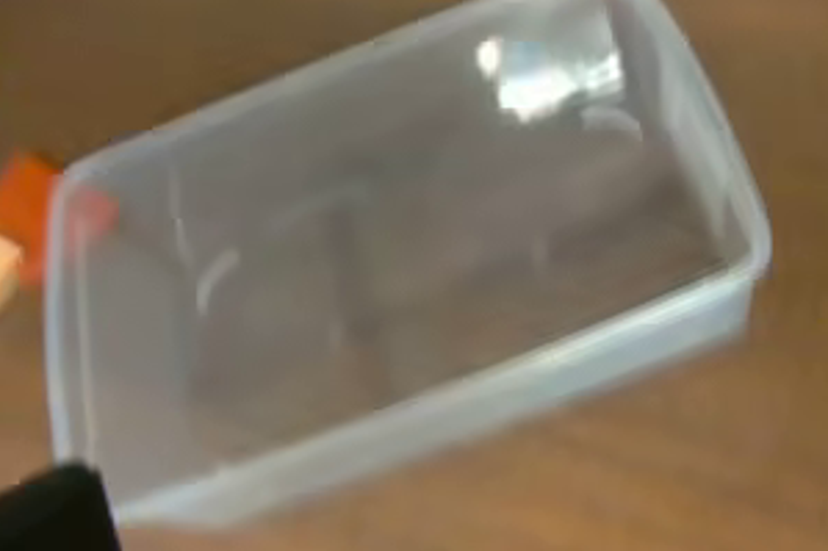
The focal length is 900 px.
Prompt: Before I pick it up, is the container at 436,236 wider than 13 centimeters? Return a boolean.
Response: True

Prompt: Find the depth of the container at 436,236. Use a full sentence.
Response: The scene depth at the container at 436,236 is 50.7 centimeters.

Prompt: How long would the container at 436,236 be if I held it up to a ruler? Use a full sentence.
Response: Based on the photo, the length of the container at 436,236 is estimated at 32.0 centimeters.

